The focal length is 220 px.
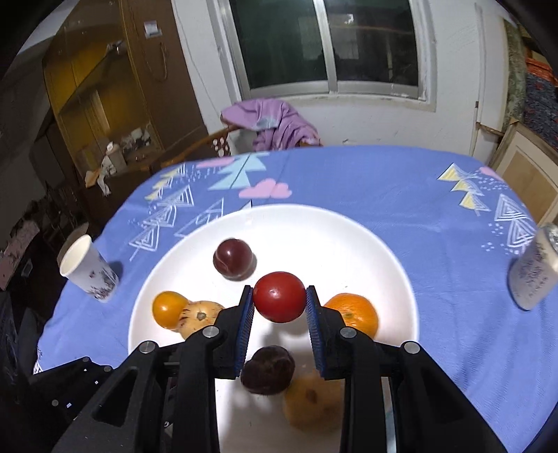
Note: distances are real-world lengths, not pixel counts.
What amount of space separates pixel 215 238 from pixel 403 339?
218 mm

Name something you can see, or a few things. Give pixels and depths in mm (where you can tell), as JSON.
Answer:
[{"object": "purple garment", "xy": [276, 122], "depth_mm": 823}, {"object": "bright red fruit", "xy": [279, 297], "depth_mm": 111}, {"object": "paper cup", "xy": [89, 277]}]

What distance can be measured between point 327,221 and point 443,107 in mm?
1216

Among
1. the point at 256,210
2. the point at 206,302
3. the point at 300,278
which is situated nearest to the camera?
the point at 206,302

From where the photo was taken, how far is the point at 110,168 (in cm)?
93.6

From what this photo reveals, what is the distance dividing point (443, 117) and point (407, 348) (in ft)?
4.38

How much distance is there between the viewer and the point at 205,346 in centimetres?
6.9

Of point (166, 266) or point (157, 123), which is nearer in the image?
point (166, 266)

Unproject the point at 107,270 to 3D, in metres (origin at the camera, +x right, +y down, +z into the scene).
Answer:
(-0.249, 0.046, 0.232)

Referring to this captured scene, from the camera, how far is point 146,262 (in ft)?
0.90

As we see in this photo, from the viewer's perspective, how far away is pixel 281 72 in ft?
3.31

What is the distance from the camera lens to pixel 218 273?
0.23 m

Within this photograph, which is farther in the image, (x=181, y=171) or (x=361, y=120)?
(x=361, y=120)

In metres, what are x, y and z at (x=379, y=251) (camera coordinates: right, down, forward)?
(0.090, 0.013, 0.181)

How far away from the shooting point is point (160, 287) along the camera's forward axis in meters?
0.20

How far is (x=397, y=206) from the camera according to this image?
0.856ft

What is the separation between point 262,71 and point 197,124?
522 mm

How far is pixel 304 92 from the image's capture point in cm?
105.7
